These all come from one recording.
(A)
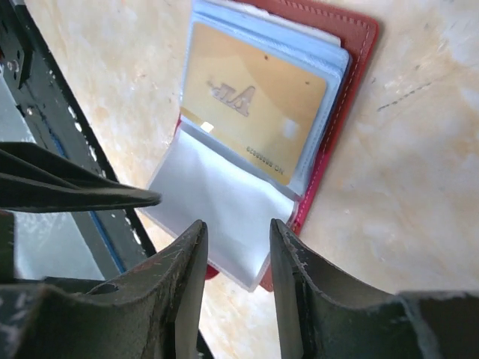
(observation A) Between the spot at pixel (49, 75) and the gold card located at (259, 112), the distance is 282 mm.
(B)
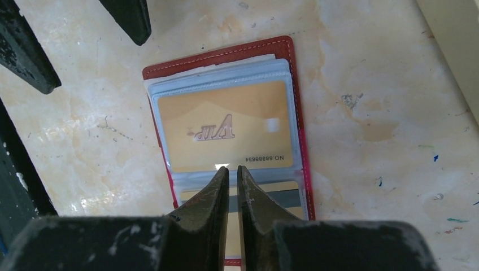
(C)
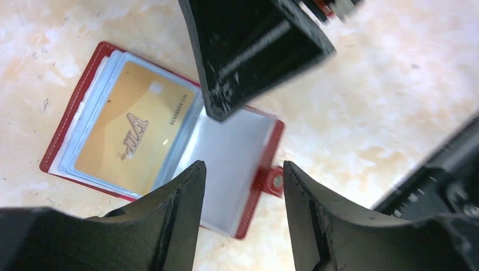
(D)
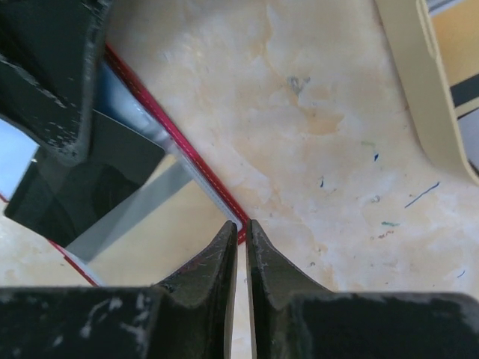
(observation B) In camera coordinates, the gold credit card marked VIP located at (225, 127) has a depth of 158 mm.
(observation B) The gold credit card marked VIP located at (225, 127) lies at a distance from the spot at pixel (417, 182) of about 127 mm.
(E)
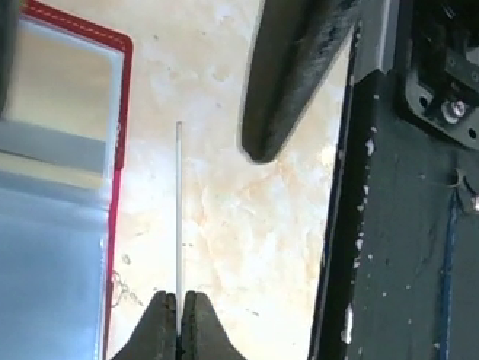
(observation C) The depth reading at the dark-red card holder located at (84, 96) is 175 mm.
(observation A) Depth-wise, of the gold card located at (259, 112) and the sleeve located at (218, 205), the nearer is the gold card.
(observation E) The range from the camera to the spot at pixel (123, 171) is 245 mm.
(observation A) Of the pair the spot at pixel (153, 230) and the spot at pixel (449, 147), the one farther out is the spot at pixel (153, 230).
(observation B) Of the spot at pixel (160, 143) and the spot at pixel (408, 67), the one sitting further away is the spot at pixel (160, 143).
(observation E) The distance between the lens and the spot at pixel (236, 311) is 257 mm.
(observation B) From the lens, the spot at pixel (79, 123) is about 196 mm away.
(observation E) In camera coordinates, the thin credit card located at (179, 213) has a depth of 255 mm.
